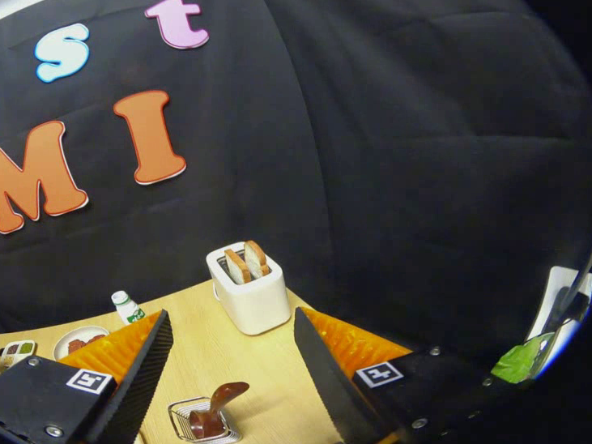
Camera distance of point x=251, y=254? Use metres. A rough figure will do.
0.53 metres.

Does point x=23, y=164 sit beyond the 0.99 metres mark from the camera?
Nope.

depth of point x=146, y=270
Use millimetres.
739 millimetres.

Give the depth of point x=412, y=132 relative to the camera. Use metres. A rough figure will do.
0.62 metres.

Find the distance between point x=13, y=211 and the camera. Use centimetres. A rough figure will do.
42 centimetres.

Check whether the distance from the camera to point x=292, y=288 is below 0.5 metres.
Nope.

